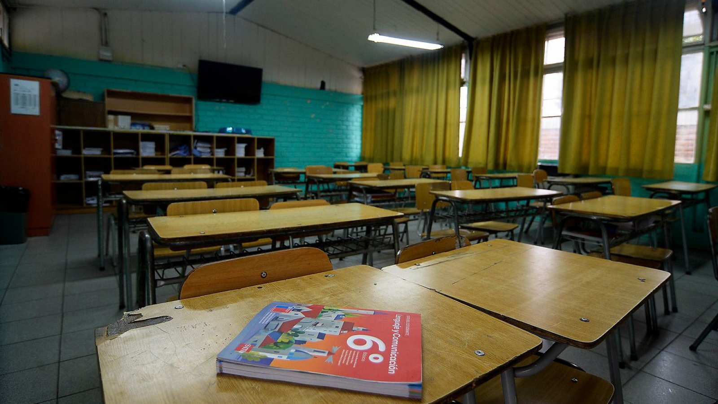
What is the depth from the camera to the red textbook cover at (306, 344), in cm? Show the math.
Opposite edges: (217, 354), (422, 378)
Real size across the view ≈ 35.1 cm
Size in pixels = √((422 - 217)² + (378 - 354)²) = 206 px
Focal length ≈ 390 px
Depth = focal length × real size / size in pixels = 390 × 35.1 / 206 = 66.5 cm
